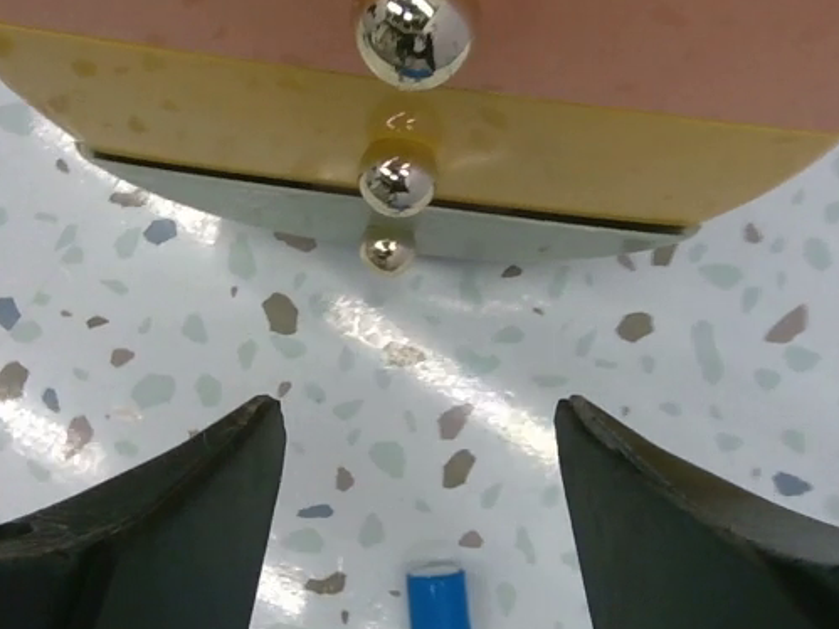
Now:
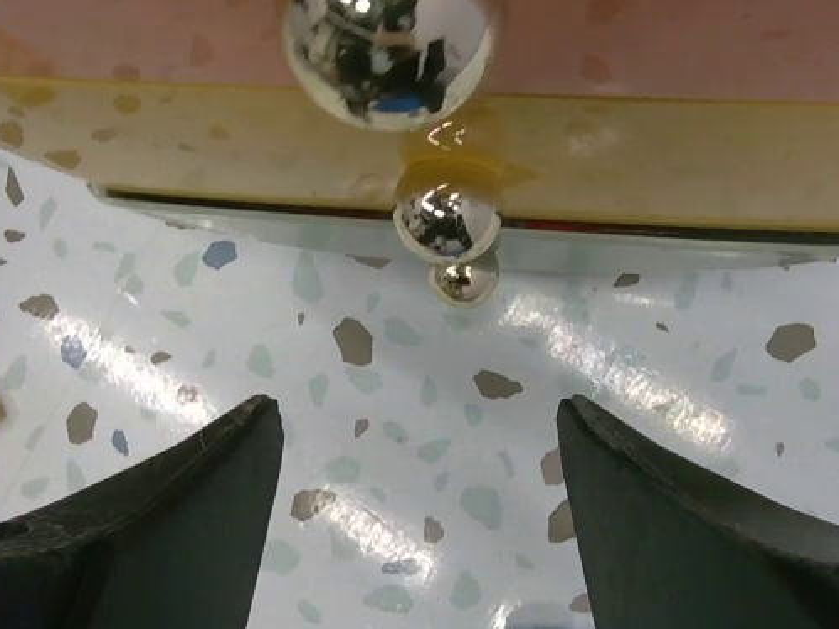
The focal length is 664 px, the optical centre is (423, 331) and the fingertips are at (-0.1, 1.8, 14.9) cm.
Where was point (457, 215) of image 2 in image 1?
[406, 180]
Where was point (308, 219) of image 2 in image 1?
[268, 190]
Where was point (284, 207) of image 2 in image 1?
[250, 177]
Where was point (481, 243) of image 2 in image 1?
[419, 203]
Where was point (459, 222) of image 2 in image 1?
[407, 187]
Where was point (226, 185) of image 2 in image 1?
[199, 153]
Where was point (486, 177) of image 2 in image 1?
[430, 154]
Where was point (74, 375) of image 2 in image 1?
[6, 336]
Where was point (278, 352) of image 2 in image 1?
[211, 321]
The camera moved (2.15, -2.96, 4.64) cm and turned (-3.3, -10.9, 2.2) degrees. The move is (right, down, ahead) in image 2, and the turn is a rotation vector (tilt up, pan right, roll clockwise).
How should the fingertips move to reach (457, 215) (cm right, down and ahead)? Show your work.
Same point in image 1: (406, 180)
Lens distortion: small
With the camera's turn undone = (406, 180) rotated by (3.3, 10.9, -2.2) degrees = (527, 135)
Shift in y = 135 − 215 = -80 px
Pixels from centre = 135 − 331 = -196 px
Depth = (focal length × move down − pixels from centre × move ahead) ÷ shift = (664 × (-2.96) − (-196) × 4.64) ÷ (-80) = (-1965.44 − (-909.44)) ÷ (-80) = -1056 ÷ (-80) = 13.2 cm
Right of the camera = (x − centre x) × depth ÷ focal length = (457 − 423) × 13.2 ÷ 664 = 0.7 cm
Down from the camera = (y − centre y) × depth ÷ focal length = (215 − 331) × 13.2 ÷ 664 = -2.3 cm
From the fingertips = (right, down, depth) − fingertips = (0.7, -2.3, 13.2) − (-0.1, 1.8, 14.9) = (0.8, -4.1, -1.7) cm
Would closing now pinch that exact spot? no
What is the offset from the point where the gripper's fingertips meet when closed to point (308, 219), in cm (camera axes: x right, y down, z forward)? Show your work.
Same point in image 1: (268, 190)
Lens distortion: small
With the camera's turn undone = (268, 190) rotated by (3.3, 10.9, -2.2) degrees = (390, 157)
Shift in x = 390 − 308 = 82 px
Pixels from centre = 390 − 423 = -33 px
Depth = (focal length × move right − pixels from centre × move ahead) ÷ shift = (664 × 2.15 − (-33) × 4.64) ÷ 82 = (1427.6 − (-153.12)) ÷ 82 = 1580.72 ÷ 82 = 19.3 cm
Right of the camera = (x − centre x) × depth ÷ focal length = (308 − 423) × 19.3 ÷ 664 = -3.3 cm
Down from the camera = (y − centre y) × depth ÷ focal length = (219 − 331) × 19.3 ÷ 664 = -3.3 cm
From the fingertips = (right, down, depth) − fingertips = (-3.3, -3.3, 19.3) − (-0.1, 1.8, 14.9) = (-3.2, -5.1, 4.4) cm
Would closing now pinch that exact spot? no
